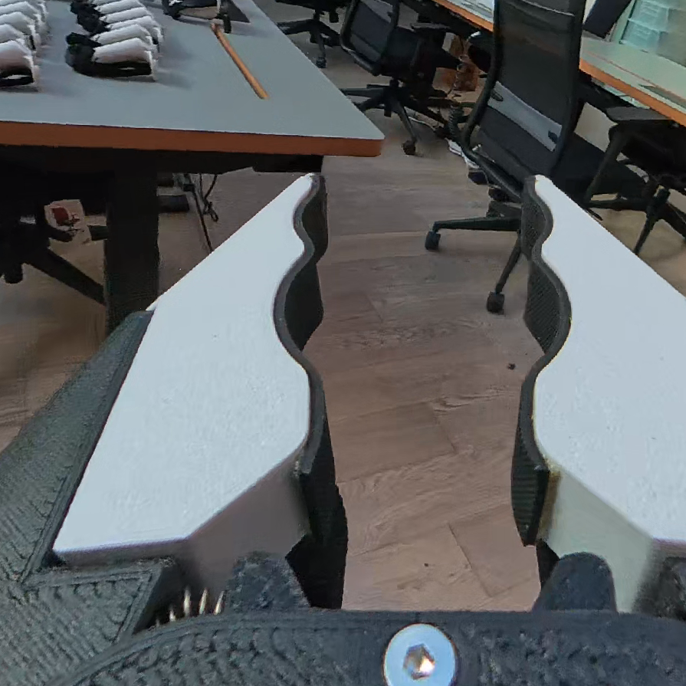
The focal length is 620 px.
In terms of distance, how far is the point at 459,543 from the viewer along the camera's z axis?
4.423 feet

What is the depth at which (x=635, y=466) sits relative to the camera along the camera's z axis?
2.74 inches

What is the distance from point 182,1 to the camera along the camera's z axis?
130.2 centimetres

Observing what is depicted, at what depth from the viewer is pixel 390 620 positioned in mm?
58

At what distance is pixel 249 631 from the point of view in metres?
0.059

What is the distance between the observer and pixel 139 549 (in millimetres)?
71
